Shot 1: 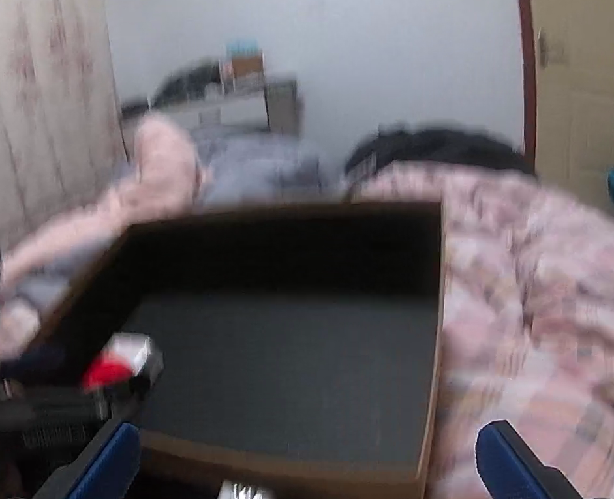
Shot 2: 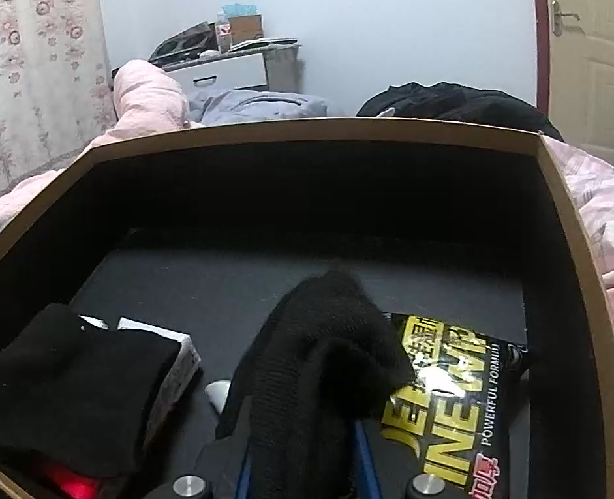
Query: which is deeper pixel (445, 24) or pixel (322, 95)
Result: Pixel (322, 95) is the farther one.
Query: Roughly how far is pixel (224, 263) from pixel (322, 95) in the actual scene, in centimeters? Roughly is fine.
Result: Just about 229 cm.
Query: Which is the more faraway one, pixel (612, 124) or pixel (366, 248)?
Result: Pixel (612, 124), it's more distant.
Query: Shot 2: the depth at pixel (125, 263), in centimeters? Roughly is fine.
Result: Pixel (125, 263) sits about 35 cm away.
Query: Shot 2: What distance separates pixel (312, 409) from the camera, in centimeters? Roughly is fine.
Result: I'd say 10 cm.
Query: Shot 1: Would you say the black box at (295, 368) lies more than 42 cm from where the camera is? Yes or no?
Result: no
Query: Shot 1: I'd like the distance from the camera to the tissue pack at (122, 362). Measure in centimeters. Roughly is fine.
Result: I'd estimate 30 cm.
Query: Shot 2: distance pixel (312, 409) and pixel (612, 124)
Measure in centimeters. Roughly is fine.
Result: About 270 cm.
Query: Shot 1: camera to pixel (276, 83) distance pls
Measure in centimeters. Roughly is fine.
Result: Roughly 217 cm from the viewpoint.
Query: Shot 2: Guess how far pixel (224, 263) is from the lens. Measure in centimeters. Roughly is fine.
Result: The camera is 32 cm from pixel (224, 263).
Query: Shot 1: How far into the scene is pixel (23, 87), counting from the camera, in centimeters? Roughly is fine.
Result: Maybe 153 cm.
